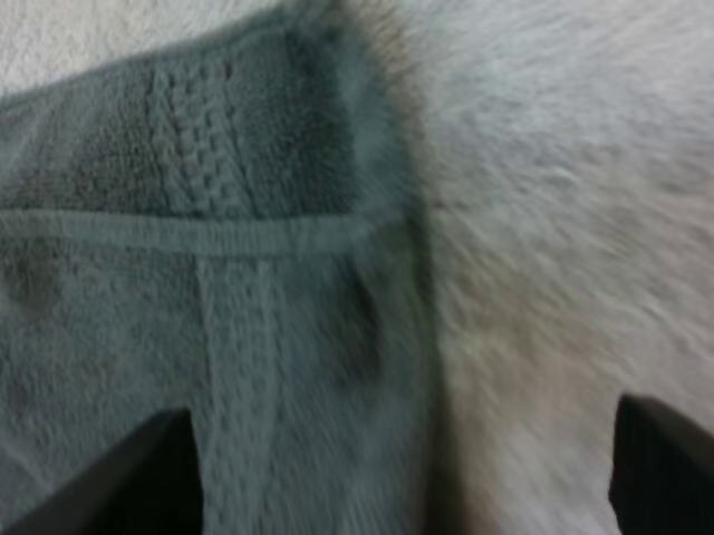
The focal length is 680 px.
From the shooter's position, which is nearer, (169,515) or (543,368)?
(169,515)

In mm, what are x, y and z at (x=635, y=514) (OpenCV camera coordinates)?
(36, 31, 90)

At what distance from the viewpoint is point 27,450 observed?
0.610ft

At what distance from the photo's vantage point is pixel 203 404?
15.6 cm

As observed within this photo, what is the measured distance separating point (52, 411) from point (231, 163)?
0.087 meters

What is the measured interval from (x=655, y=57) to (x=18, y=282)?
6.26 inches

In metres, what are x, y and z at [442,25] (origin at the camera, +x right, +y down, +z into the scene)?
(0.015, -0.050, 0.135)

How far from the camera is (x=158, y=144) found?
160mm

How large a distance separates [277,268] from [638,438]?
79 mm

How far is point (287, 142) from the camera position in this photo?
0.159 metres

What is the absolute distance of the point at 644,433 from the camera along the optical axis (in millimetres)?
86

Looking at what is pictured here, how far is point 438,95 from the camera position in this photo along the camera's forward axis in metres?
0.138

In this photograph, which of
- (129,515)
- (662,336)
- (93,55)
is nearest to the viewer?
(129,515)

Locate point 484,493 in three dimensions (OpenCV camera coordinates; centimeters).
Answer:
(2.6, 4.7, 15.0)

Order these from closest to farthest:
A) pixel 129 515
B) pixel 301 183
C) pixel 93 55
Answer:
pixel 129 515 < pixel 301 183 < pixel 93 55

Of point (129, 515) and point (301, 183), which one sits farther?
point (301, 183)

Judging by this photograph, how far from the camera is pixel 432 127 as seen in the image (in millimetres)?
140

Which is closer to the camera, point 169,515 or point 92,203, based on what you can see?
point 169,515

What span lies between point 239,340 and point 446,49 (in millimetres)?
75

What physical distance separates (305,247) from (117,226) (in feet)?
0.179

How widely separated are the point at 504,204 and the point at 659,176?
2.8 centimetres

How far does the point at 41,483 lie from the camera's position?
18.6 centimetres

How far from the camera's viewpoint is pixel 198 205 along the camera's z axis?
15.2cm
